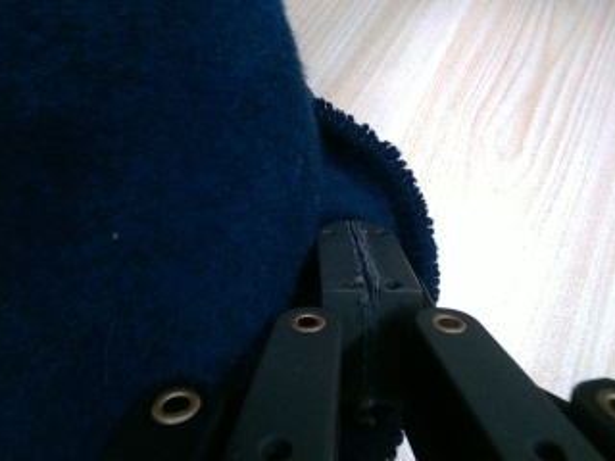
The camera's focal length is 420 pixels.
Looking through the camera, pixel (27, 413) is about 7.7 cm away.
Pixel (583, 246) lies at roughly 13.7 cm from the camera.
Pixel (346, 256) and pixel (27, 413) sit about 6.7 cm from each other.
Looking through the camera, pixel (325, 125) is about 10.9 cm away.
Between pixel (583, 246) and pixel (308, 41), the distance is 11.7 cm.
